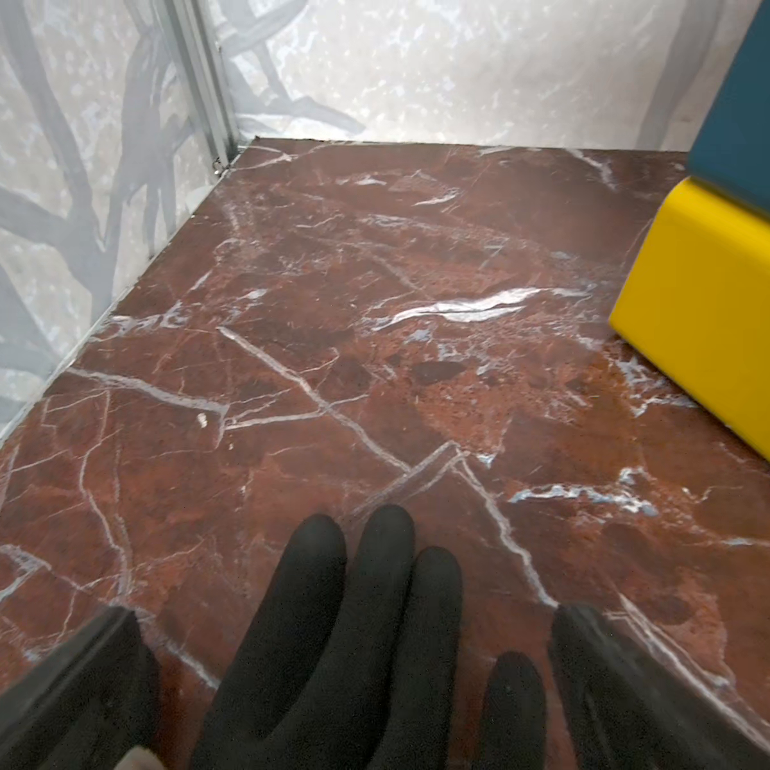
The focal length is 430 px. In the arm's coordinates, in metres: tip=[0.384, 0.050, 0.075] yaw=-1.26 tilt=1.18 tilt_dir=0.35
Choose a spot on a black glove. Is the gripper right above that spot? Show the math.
Black glove: pixel (369, 600)
Where the gripper would land: (357, 668)
Error right in the picture: about 0.005 m
Error up in the picture: about 0.017 m
Picture right, in the arm's axes = (cos(yaw), sin(yaw)) = (cos(-1.26), sin(-1.26)) = (0.306, -0.952)
Picture up, in the arm's axes = (-sin(yaw), cos(yaw)) = (0.952, 0.306)
Move = error right * picture right + error up * picture up = 0.005 * (0.306, -0.952) + 0.017 * (0.952, 0.306) = (0.018, 0.000) m
Target = tip + move = (0.384, 0.050) + (0.018, 0.000) = (0.402, 0.050) m
Distance to move = sqrt(0.018^2 + 0.000^2) = 0.018 m
Lined up (within 0.02 m)? 0.018 < 0.02, so yes
